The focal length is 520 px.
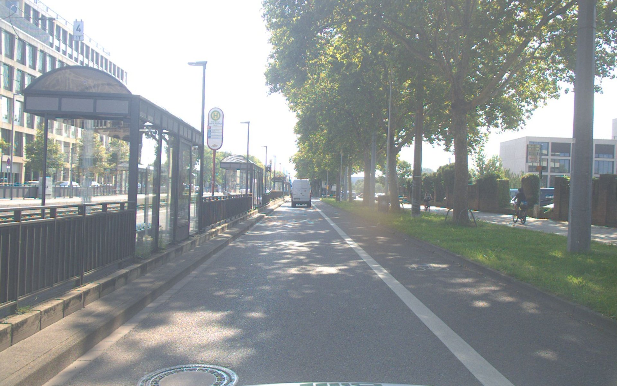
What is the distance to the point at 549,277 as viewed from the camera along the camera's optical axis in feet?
27.4

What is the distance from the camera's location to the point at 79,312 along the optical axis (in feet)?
18.6

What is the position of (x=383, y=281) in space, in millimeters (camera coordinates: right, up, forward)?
(1171, -1474, 8728)

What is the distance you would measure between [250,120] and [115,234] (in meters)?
21.0

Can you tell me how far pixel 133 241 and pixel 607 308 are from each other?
663 centimetres

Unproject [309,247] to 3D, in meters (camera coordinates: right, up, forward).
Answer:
(-0.10, -1.46, 13.72)

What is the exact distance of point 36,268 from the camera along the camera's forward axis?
511 centimetres

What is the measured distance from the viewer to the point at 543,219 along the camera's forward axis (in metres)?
30.1

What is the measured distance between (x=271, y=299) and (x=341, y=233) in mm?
11178

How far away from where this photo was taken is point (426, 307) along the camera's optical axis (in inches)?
269

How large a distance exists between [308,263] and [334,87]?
2944 cm

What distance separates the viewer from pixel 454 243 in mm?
13071

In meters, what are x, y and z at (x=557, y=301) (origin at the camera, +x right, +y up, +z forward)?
(3.32, -1.45, 7.05)

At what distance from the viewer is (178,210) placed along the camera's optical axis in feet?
36.5

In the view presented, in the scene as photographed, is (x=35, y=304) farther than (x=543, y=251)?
No

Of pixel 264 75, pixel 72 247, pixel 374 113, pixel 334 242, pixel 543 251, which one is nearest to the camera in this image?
pixel 72 247

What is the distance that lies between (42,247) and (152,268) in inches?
140

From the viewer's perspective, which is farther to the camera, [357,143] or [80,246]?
[357,143]

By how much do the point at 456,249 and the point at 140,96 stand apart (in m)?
7.72

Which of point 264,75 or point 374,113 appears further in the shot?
point 374,113

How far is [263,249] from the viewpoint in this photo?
44.0 feet

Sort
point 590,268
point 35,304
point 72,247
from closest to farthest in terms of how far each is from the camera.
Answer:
1. point 35,304
2. point 72,247
3. point 590,268

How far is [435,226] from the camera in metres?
19.8
